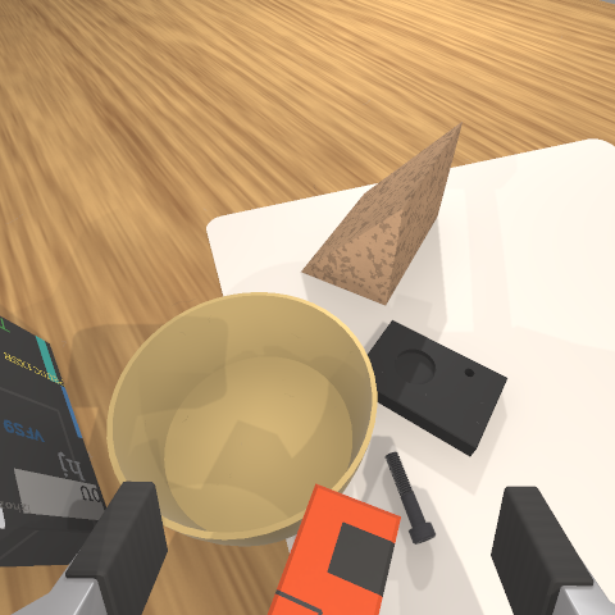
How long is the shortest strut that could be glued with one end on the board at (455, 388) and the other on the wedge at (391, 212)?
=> 1.7 cm
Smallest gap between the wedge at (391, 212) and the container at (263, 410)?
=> 4.9 cm
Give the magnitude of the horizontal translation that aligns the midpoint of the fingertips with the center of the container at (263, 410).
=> 5.4 cm
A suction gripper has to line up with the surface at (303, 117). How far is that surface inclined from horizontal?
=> 0°
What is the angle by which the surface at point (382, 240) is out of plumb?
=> 0°
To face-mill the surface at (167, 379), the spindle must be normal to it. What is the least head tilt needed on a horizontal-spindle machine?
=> 8°
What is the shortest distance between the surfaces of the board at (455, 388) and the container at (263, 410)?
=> 0.5 cm
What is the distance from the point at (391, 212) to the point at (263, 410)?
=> 10.9 cm
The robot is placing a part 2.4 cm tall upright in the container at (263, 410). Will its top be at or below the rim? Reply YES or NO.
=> YES
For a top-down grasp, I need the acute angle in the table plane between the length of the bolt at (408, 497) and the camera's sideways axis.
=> 75°
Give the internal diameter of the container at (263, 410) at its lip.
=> 9.1 cm
